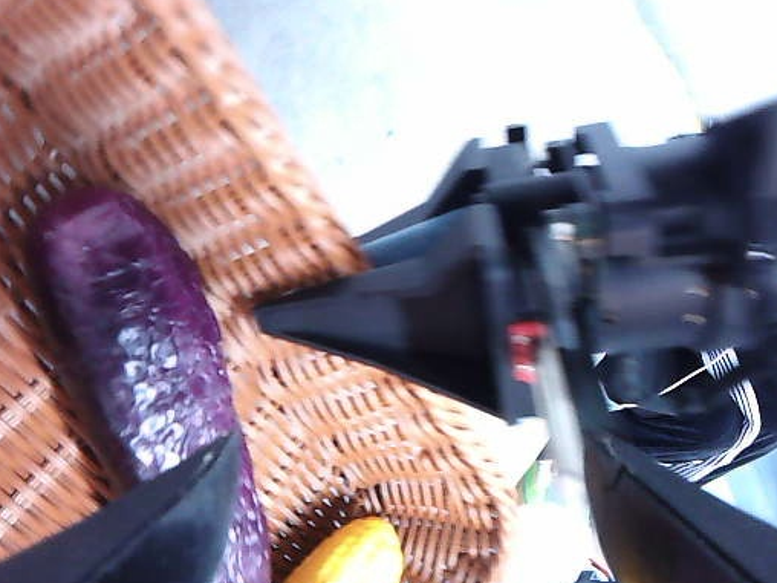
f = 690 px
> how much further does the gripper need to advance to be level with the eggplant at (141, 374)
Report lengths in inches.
2.7 inches
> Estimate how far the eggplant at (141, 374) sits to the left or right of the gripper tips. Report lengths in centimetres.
left 7.8 centimetres
